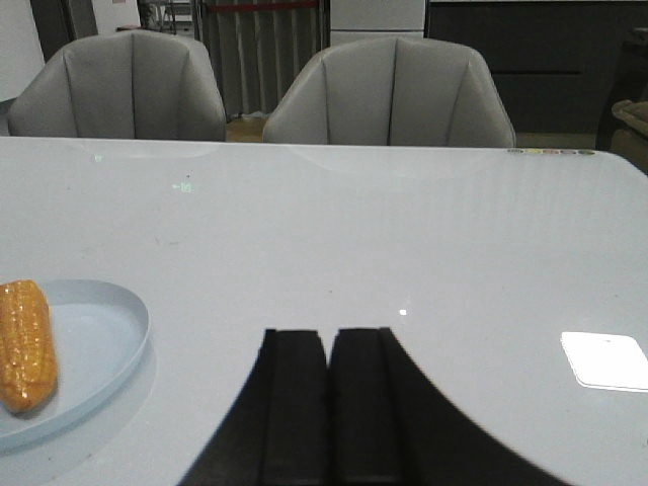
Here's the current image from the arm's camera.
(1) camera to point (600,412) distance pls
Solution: 33.6 cm
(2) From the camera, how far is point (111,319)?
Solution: 43.2 cm
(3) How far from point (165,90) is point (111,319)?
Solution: 83.0 cm
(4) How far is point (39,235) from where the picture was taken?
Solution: 57.2 cm
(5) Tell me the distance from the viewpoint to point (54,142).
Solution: 90.2 cm
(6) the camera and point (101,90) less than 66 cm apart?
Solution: no
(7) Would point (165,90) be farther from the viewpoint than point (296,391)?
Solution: yes
